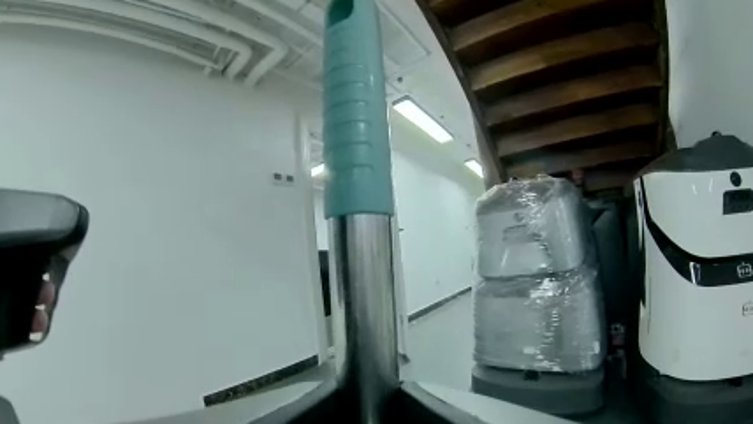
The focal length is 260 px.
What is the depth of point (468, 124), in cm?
327.2
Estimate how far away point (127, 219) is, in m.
1.092
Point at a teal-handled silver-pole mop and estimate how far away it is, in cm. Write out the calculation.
Pixel: (356, 136)
Endpoints: (334, 316), (394, 314)
Span in pixels = √((394 - 334)² + (316 - 314)²) = 60 px
Actual span ≈ 2.3 cm
Depth = focal length · actual span / span in pixels = 260 · 2.3 / 60 = 10.0 cm
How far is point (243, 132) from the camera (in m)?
1.685
